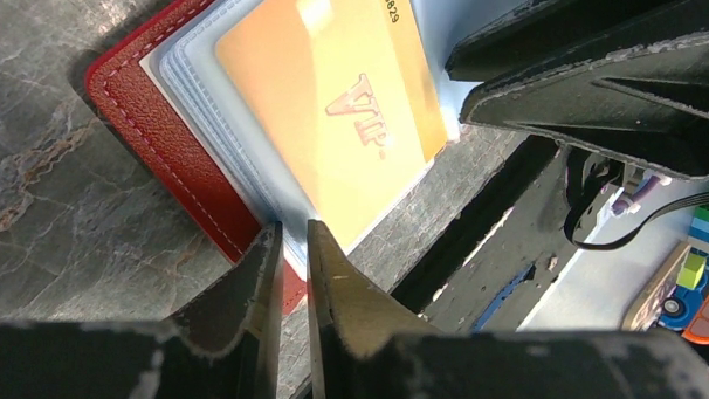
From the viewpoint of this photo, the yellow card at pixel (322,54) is 13.1 cm away.
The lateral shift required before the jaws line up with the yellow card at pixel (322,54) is 0.8 cm to the right.
